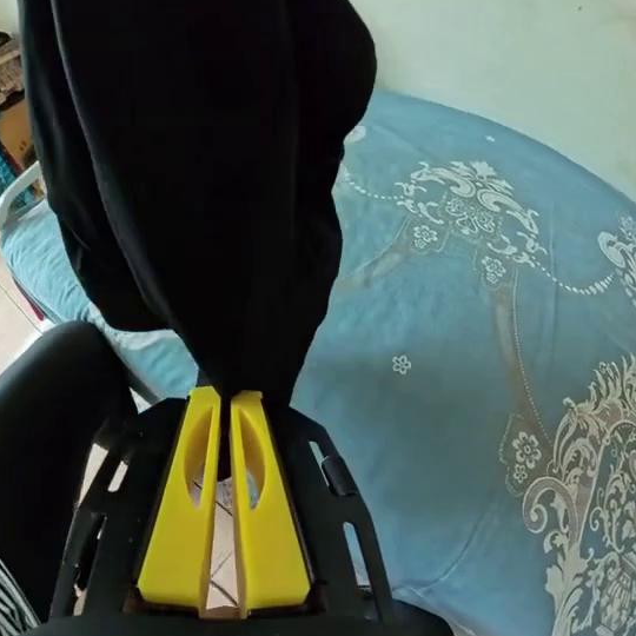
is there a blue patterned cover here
yes
